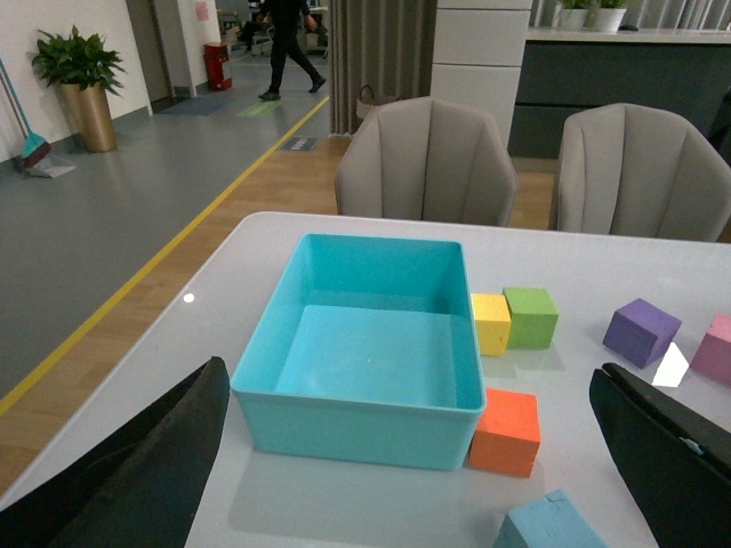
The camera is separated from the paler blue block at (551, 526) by 35.8 centimeters.
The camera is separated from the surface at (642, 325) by 57.7 centimeters.
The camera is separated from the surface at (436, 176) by 107.8 centimeters.
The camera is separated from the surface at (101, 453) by 7.0 centimeters.
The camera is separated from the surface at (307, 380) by 57.7 centimeters.
